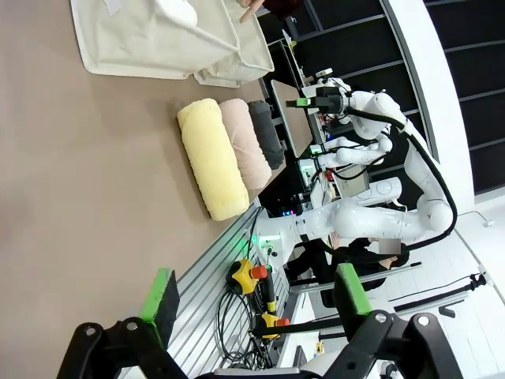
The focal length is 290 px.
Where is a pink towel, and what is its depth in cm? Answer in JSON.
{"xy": [253, 166], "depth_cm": 65.5}
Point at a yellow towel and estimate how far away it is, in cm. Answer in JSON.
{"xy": [209, 150], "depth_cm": 47.5}
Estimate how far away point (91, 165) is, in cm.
30.0
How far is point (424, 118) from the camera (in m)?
4.039
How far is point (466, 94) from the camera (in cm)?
367.1
